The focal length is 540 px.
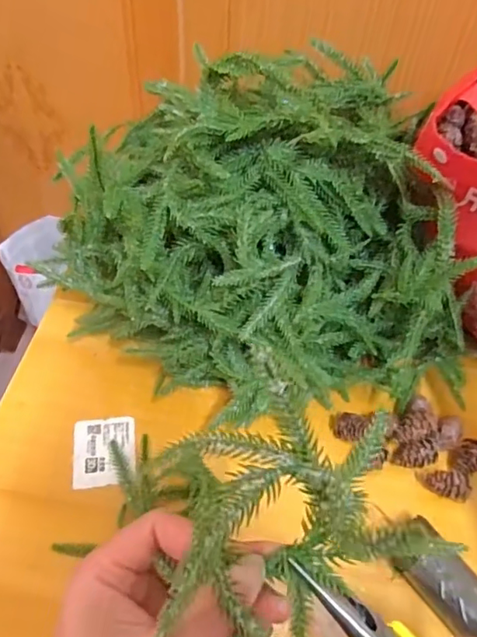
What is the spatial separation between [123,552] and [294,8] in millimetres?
597

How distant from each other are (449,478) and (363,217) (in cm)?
21.3

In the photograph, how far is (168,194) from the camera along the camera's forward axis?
0.40 meters

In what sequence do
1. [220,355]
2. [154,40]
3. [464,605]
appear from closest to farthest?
[464,605], [220,355], [154,40]

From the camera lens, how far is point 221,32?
0.63 metres

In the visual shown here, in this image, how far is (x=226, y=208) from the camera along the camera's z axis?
1.275 ft

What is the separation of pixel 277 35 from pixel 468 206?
352 millimetres

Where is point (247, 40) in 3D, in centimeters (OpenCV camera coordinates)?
(1.0, -32.1, 62.8)

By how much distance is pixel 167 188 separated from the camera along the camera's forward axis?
407 millimetres

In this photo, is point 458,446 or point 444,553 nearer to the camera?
point 444,553

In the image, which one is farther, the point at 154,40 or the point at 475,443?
the point at 154,40

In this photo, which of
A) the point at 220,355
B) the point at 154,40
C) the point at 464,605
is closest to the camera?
the point at 464,605

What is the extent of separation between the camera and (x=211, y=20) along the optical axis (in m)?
0.62

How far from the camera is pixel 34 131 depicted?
2.575 ft

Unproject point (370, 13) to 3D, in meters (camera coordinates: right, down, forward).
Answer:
(0.145, -0.335, 0.599)

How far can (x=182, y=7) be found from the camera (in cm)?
61.7

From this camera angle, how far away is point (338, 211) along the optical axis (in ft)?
1.33

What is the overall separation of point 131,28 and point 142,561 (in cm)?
62.8

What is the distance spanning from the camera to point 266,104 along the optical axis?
381 mm

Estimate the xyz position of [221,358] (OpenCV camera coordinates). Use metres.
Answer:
(-0.014, 0.032, 0.430)

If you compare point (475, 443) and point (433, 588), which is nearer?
point (433, 588)

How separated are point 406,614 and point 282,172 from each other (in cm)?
32.1

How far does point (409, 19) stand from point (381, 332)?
0.36 metres
